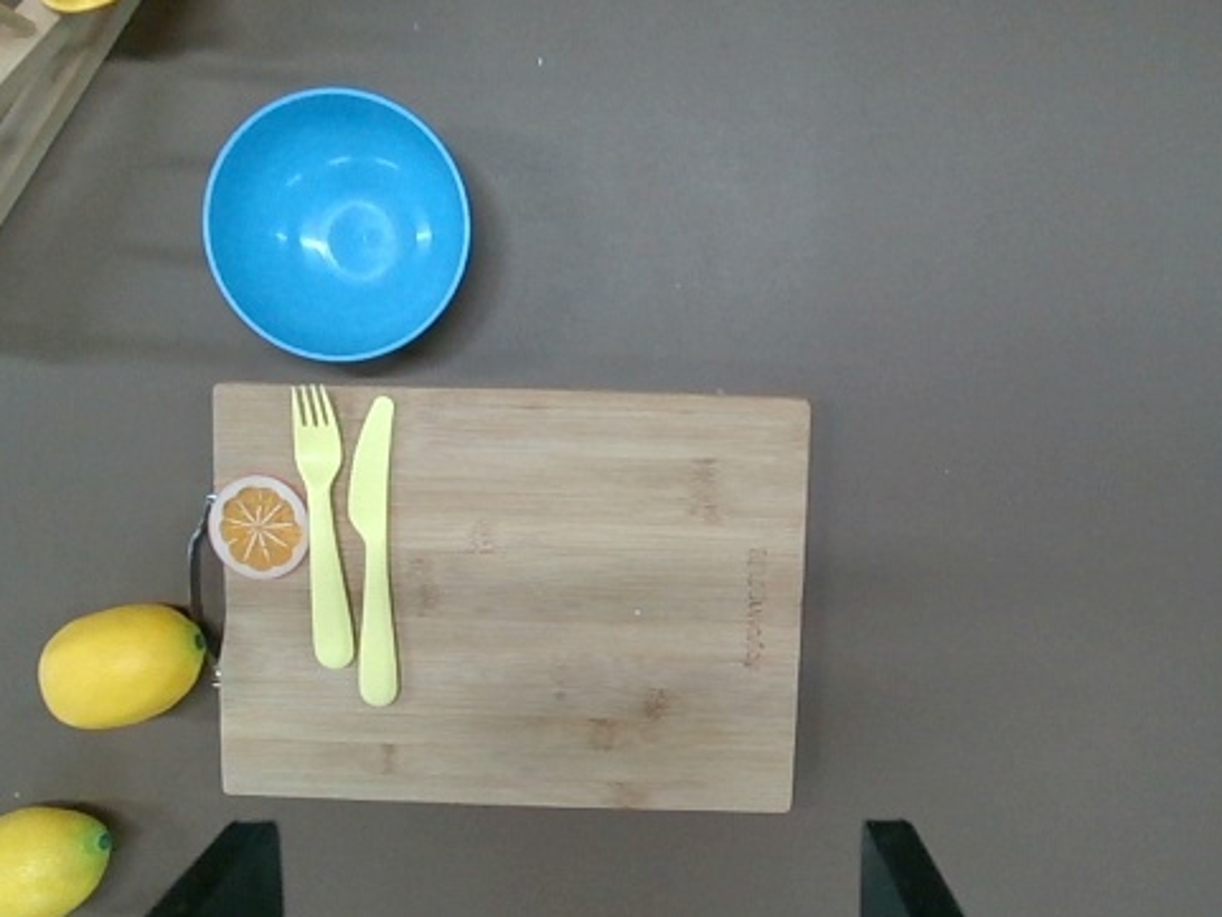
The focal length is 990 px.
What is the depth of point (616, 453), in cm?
54.2
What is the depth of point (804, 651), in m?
0.566
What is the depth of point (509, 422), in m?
0.540
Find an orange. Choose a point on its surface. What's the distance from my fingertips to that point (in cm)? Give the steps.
Where the fingertips would meet: at (573, 843), depth ≈ 16.4 cm
Orange: at (257, 516), depth ≈ 54.3 cm
Forward = object depth - fingertip depth = 54.3 - 16.4 = 37.9 cm
Right of the fingertips ≈ -19.8 cm
Down from the fingertips ≈ -3.7 cm
Distance = sqrt(forward^2 + right^2 + down^2) = sqrt(37.9^2 + (-19.8)^2 + (-3.7)^2) = 42.9 cm
